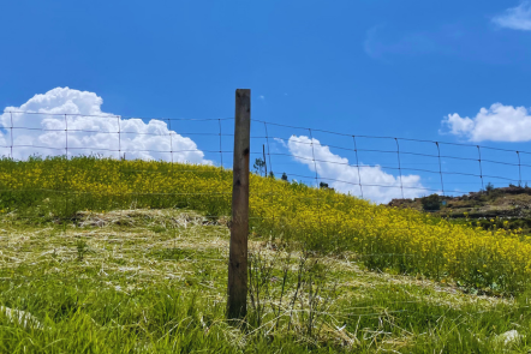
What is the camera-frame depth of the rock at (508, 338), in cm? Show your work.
Edge pixels: (495, 341), (522, 335)
True size across the view ≈ 22.9 cm
Size in the image = sqrt((522 - 495)^2 + (341 - 335)^2) = 28 px
Focal length ≈ 430 px
Distance = focal length * true size / size in the image = 430 * 22.9 / 28 = 351.7 cm
